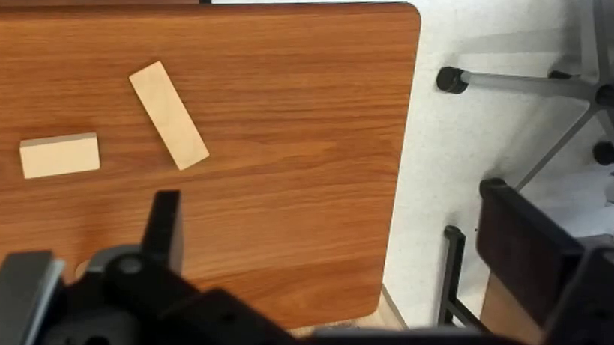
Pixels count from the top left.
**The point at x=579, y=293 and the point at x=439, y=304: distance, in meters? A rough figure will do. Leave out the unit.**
1.8

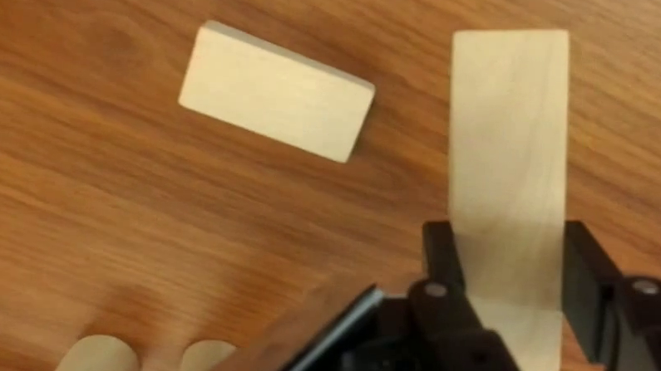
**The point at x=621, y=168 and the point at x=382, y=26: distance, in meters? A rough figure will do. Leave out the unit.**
0.1

